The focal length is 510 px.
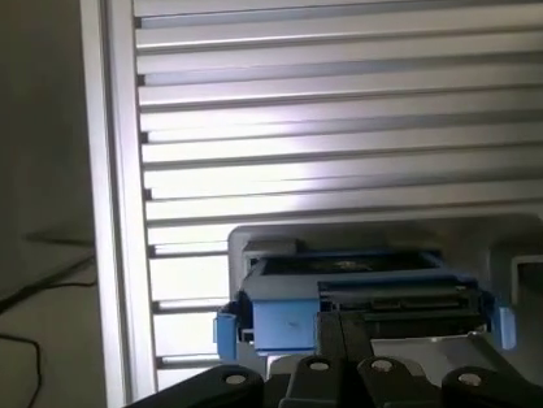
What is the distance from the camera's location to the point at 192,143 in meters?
0.356

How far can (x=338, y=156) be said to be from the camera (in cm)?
34.8

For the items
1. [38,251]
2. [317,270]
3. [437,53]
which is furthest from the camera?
[38,251]

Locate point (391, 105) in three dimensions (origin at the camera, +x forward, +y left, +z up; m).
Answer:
(0.342, -0.082, 0.067)

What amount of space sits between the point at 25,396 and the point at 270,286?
123.9cm

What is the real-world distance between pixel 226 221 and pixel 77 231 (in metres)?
0.938

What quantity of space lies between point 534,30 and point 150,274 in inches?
12.37

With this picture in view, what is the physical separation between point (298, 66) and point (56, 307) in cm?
106.8

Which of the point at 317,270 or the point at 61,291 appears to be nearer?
the point at 317,270

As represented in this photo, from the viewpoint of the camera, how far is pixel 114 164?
366mm

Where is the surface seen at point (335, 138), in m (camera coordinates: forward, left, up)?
(0.347, -0.044, 0.045)

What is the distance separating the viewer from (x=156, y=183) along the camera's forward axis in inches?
14.16

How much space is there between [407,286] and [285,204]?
147 millimetres

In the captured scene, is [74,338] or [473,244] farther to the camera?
[74,338]

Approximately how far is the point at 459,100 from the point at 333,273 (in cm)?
16.6

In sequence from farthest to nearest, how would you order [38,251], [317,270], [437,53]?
[38,251], [437,53], [317,270]

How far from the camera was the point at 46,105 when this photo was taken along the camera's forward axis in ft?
3.872

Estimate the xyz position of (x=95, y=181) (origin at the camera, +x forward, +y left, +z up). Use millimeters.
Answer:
(360, 121, 16)

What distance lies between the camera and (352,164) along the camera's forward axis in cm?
34.8

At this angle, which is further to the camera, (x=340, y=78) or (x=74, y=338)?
(x=74, y=338)

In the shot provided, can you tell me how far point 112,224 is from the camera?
14.27 inches

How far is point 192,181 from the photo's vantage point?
1.173ft

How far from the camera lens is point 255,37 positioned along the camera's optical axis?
346 mm
